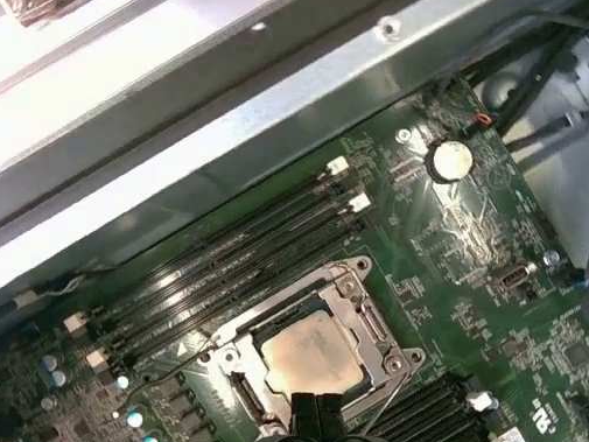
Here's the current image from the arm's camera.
Estimate the camera's range to pixel column 372, row 387. Tell me briefly.
About 232 millimetres.
What's the depth to pixel column 40, row 21? Tell me briefly.
Estimated at 260 millimetres.
Estimate the distance from the camera to the cpu at column 309, row 357. Tell me briefly.
About 229 millimetres from the camera.
What's the camera depth reading for pixel column 201, row 209? Answer in a sentence.
It's roughly 226 millimetres from the lens.
